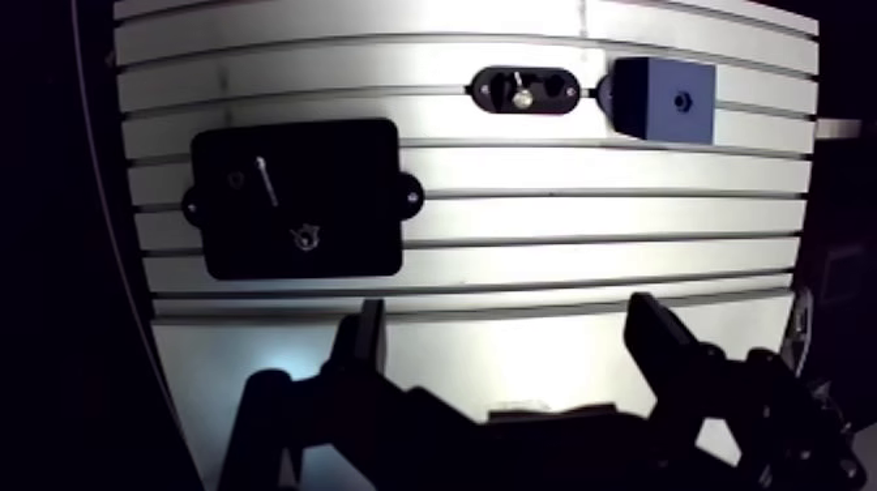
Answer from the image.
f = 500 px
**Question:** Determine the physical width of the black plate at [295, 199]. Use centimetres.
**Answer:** 15.2 cm

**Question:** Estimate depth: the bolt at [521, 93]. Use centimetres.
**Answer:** 43.5 cm

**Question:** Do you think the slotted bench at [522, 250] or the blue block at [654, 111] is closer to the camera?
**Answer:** The blue block

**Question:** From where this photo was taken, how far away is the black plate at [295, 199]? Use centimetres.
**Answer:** 46.7 cm

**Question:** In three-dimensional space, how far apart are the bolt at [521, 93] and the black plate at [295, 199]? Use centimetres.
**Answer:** 23.3 cm

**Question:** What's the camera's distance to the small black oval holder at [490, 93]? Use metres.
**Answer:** 0.437 m

